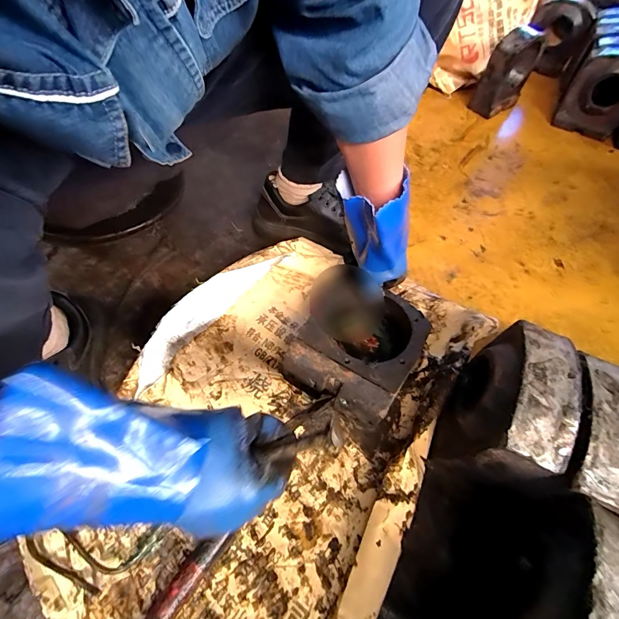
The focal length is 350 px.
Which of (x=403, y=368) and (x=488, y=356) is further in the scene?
(x=403, y=368)

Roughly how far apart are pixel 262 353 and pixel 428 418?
250mm

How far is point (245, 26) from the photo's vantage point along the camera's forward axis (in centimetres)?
26.3

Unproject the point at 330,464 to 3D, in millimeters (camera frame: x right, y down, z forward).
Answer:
(28, 202, 455)

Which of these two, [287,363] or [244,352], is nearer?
[287,363]

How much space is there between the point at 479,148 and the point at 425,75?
674 mm

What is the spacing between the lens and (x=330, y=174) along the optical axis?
54.6cm

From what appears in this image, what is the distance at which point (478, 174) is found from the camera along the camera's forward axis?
819 mm

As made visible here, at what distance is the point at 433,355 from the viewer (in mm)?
523

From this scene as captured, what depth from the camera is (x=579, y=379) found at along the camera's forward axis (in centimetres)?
35.1

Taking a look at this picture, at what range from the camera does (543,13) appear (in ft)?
3.323

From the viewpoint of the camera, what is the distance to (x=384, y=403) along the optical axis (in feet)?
1.386

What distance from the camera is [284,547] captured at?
0.410 meters

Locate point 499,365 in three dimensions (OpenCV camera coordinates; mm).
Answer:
(204, 60, 376)

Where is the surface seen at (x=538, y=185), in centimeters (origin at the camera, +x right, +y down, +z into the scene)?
(53.2, -28.8, 81.1)

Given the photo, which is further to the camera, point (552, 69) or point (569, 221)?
point (552, 69)

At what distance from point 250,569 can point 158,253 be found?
0.496 meters

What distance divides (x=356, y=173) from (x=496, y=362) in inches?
10.08

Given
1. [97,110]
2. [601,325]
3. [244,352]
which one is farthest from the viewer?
[601,325]

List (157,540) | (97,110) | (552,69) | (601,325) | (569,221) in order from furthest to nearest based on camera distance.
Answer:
1. (552,69)
2. (569,221)
3. (601,325)
4. (157,540)
5. (97,110)

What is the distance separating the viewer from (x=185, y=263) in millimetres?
617

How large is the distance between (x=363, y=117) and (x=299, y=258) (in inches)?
11.87

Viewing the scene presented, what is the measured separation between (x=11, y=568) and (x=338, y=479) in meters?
0.380
